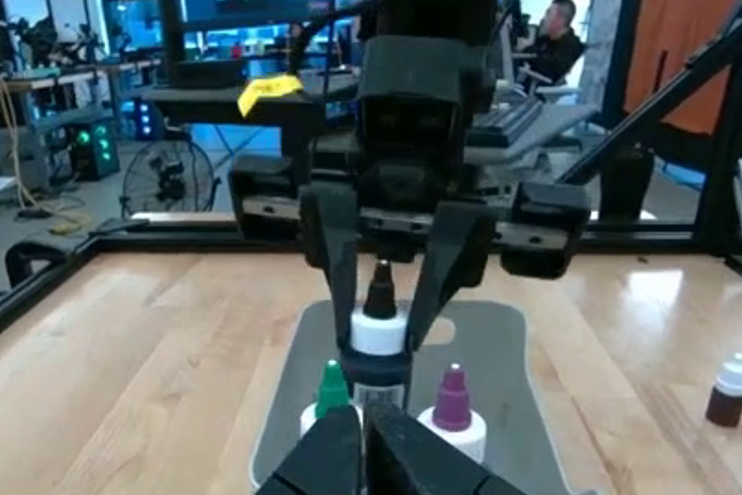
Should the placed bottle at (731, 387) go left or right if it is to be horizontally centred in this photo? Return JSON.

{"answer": "left"}

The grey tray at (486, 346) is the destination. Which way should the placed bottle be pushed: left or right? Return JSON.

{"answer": "left"}

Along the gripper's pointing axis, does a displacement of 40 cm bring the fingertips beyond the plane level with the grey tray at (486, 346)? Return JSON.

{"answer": true}

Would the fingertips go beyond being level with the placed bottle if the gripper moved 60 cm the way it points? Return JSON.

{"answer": true}

